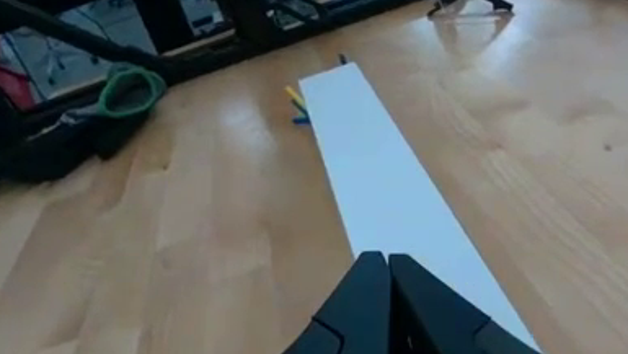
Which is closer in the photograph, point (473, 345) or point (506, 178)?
point (473, 345)

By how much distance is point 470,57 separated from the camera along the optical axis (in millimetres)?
567

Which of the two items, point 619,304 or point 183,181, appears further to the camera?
point 183,181

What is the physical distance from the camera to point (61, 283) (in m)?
0.404

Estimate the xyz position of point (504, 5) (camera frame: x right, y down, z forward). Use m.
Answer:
(0.238, -0.213, 0.655)

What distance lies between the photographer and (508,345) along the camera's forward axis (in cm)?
6.6

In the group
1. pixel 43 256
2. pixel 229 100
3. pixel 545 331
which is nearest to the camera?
pixel 545 331

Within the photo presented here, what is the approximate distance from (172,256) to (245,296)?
89 millimetres

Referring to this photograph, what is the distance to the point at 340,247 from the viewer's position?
34.7 centimetres

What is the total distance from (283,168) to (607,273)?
0.273 m

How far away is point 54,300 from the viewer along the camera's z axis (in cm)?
38.4

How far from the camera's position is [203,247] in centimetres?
39.3

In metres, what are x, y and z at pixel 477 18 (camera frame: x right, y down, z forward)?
(0.206, -0.200, 0.666)

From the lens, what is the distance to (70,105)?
0.728 metres

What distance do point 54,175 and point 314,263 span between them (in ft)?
1.233

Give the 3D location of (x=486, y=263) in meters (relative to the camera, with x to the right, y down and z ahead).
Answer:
(0.098, 0.049, 0.296)

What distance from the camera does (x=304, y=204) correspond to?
0.406 meters

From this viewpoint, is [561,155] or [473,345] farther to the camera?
[561,155]

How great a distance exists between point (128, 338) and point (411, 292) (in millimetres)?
288

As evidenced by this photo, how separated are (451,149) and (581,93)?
4.97 inches

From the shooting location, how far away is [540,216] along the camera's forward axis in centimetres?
32.0

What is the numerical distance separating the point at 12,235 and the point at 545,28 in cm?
58.4

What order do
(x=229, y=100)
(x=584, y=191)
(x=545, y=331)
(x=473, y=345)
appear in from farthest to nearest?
(x=229, y=100) > (x=584, y=191) > (x=545, y=331) > (x=473, y=345)
